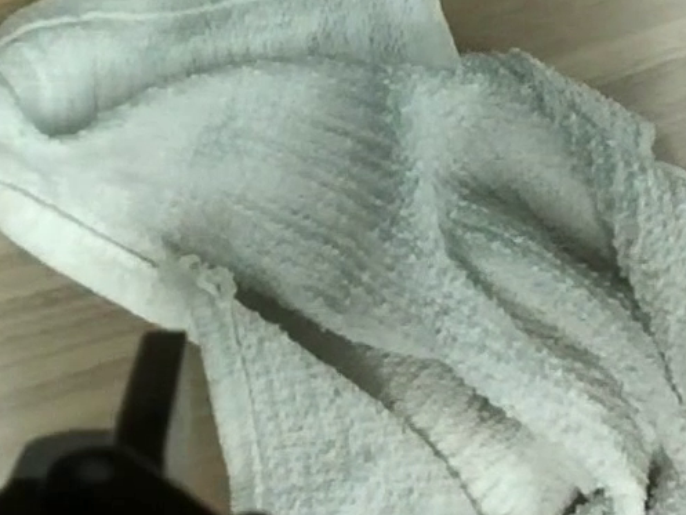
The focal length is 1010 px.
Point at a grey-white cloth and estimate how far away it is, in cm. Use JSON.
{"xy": [461, 287], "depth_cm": 23.8}
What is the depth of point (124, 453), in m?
0.119
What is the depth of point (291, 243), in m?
0.260
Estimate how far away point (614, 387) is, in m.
0.253
